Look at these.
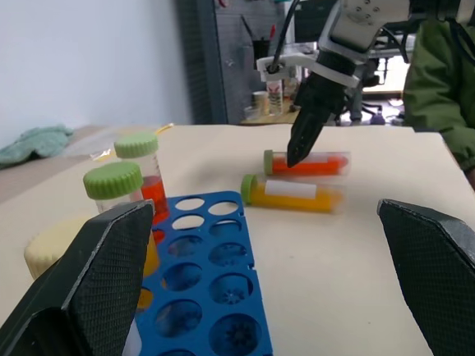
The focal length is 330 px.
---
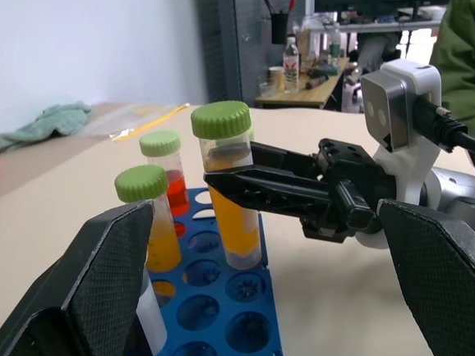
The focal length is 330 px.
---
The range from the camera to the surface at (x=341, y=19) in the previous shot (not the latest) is 342 millimeters.
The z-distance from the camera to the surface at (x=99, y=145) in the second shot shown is 616 millimeters.
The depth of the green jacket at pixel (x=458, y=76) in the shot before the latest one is 802 millimeters.
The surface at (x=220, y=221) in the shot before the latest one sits 275 millimeters from the camera.
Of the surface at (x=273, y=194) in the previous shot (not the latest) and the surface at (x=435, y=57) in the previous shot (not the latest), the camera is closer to the surface at (x=273, y=194) in the previous shot (not the latest).
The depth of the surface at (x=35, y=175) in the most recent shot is 518 millimeters.
